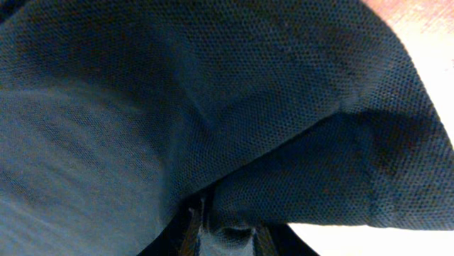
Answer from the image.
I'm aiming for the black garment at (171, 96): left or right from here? left
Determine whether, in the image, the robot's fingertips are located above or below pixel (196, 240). above
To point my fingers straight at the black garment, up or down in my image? up
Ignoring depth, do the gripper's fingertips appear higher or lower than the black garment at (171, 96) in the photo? lower
